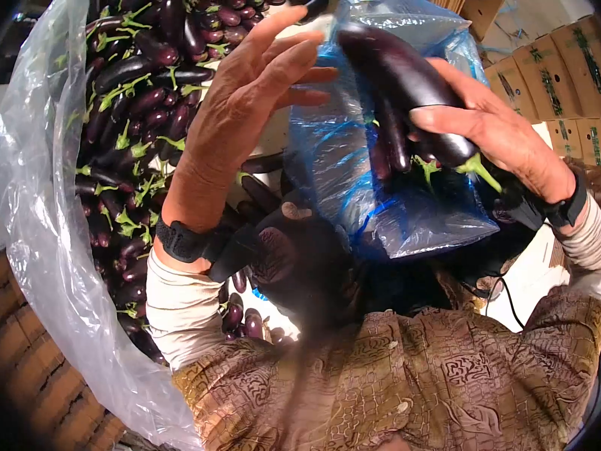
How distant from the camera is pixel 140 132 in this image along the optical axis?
517 millimetres

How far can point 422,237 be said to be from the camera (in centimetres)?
26.2

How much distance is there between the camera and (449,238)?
253mm

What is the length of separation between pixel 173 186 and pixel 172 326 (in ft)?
0.505

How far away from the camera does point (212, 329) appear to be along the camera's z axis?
24.1 cm

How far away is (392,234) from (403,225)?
0.038m

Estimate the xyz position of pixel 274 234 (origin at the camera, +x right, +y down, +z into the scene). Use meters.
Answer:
(-0.025, 0.008, 0.225)

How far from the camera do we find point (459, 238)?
0.821ft

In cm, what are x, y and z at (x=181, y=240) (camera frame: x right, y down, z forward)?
(-10.2, 1.4, 18.0)

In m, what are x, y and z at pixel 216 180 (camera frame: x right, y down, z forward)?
(-0.066, -0.035, 0.171)

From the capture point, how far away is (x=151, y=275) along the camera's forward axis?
0.200 meters

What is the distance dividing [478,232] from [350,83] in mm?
288

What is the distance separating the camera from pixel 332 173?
1.061 ft

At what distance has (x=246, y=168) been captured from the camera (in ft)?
2.009

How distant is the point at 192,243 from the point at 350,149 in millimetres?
245

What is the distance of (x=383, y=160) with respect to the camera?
0.415 m
